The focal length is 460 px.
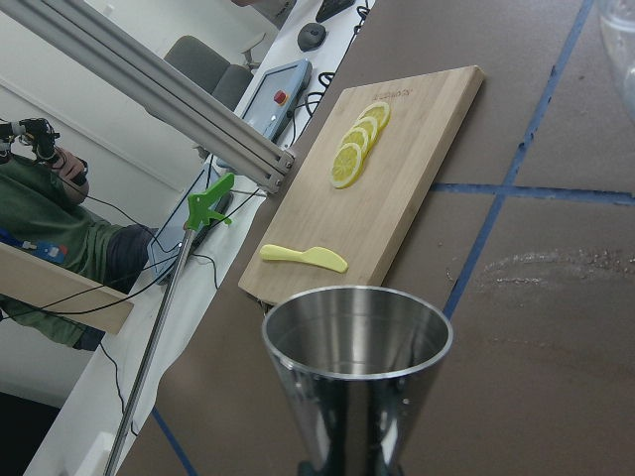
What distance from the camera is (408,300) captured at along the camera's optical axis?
0.173m

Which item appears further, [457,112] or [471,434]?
[457,112]

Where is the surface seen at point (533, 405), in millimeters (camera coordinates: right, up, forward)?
(143, -109, 306)

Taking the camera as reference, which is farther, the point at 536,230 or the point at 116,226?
the point at 116,226

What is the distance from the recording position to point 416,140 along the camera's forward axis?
0.501 metres

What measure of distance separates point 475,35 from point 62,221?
1382 mm

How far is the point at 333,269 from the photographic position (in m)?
0.493

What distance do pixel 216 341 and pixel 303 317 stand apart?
1.590 ft

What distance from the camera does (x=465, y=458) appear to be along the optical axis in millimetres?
320

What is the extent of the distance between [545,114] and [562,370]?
0.231 m

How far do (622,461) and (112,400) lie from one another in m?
1.025

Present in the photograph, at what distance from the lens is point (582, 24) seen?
43.0 cm

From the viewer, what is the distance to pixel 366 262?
0.465 metres

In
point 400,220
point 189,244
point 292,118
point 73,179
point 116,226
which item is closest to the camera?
point 400,220

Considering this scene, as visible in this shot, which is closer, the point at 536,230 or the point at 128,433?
the point at 536,230

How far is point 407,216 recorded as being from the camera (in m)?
0.463

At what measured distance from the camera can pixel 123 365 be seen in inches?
42.59

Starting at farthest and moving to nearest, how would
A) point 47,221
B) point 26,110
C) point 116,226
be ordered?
point 26,110 → point 116,226 → point 47,221

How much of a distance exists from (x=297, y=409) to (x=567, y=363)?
9.14 inches

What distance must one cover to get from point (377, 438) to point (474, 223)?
0.308 meters

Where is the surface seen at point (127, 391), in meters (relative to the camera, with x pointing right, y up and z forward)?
(-0.413, -0.327, 0.999)

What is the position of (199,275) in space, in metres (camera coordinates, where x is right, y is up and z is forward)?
(-0.257, -0.075, 1.006)

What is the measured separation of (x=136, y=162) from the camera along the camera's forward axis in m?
2.424
